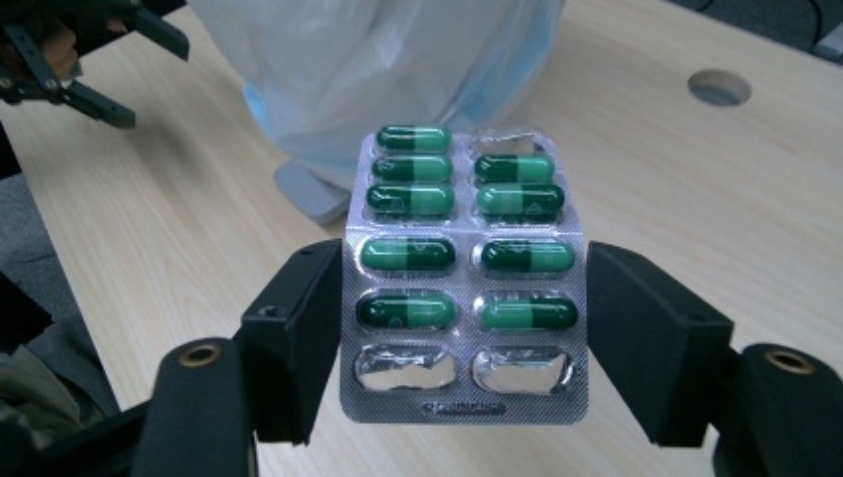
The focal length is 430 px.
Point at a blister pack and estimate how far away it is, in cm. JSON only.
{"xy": [466, 342], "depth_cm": 8.3}
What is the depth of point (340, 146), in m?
0.242
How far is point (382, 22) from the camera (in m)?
0.177
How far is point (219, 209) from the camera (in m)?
0.363
